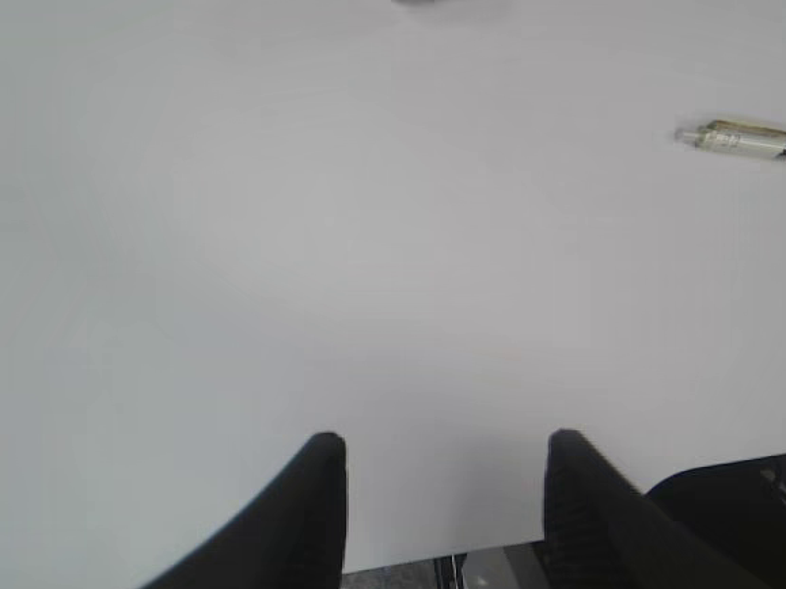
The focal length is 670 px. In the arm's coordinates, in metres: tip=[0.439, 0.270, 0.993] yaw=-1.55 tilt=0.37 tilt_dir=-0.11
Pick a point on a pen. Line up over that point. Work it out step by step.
Pen: at (722, 136)
Going straight down, the gripper lands at: (418, 364)
Gap right in the picture ≈ 0.155 m
Gap up in the picture ≈ 0.119 m
Picture right, in the arm's axes = (cos(yaw), sin(yaw)) = (cos(-1.55), sin(-1.55)) = (0.021, -1.000)
Picture up, in the arm's axes = (-sin(yaw), cos(yaw)) = (1.000, 0.021)
Move = gap right × picture right + gap up × picture up = 0.155 × (0.021, -1.000) + 0.119 × (1.000, 0.021) = (0.122, -0.153) m
Goal = tip + move = (0.439, 0.270) + (0.122, -0.153) = (0.561, 0.117) m
Distance to move = √(0.122² + (-0.153)²) = 0.196 m
Lined up before the move (within 0.02 m)? 0.196 ≥ 0.02, so no
